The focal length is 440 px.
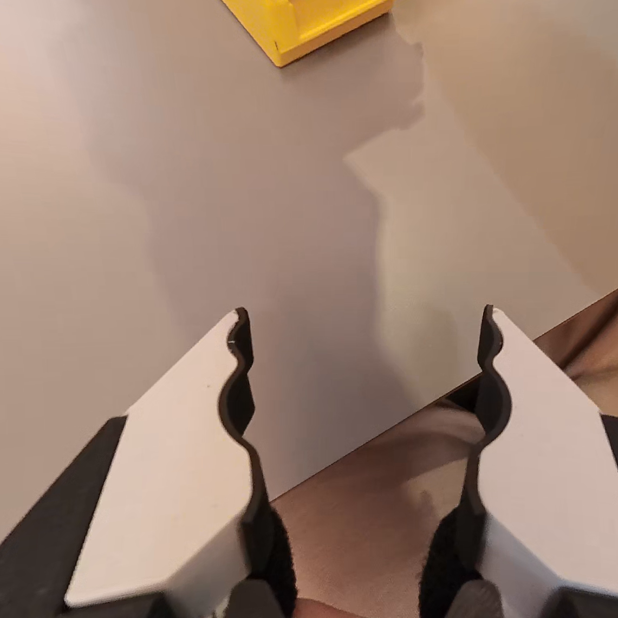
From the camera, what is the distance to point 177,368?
0.360 feet

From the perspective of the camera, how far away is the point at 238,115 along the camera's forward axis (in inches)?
10.06

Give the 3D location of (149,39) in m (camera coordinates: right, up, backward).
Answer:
(-0.085, 0.147, -0.278)

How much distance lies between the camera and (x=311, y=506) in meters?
0.187

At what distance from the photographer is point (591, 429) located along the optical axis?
0.078 m

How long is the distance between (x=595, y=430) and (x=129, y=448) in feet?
0.298

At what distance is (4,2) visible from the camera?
0.294 m

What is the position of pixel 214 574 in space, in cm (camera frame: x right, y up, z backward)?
(-1.4, -4.0, -6.4)

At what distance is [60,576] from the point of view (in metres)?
0.063

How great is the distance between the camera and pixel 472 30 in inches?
10.48

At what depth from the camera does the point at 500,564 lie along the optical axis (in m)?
0.062

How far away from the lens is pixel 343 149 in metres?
0.243

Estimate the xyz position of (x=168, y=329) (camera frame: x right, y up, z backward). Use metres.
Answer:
(-0.063, -0.012, -0.215)

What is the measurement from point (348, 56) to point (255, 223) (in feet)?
0.384
